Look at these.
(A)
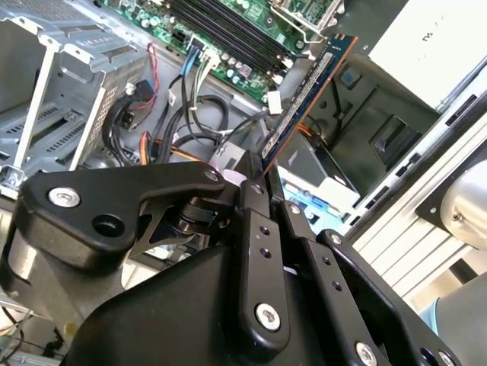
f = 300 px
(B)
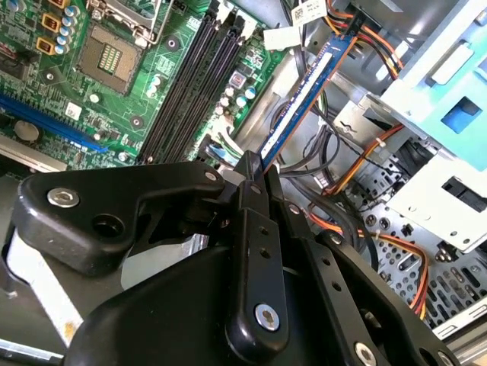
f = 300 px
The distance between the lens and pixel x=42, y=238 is 2.5 inches.
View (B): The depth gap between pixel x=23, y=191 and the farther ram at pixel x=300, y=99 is 2.9 inches.
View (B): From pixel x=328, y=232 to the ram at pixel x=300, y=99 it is 2.4 inches.
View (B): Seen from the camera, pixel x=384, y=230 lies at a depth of 10.5 inches.
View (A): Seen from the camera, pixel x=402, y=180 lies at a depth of 10.2 inches.
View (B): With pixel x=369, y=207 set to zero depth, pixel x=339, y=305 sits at -8.5 inches.
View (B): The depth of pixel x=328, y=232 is 4.7 inches.
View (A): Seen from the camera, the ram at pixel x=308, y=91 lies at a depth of 5.5 inches.
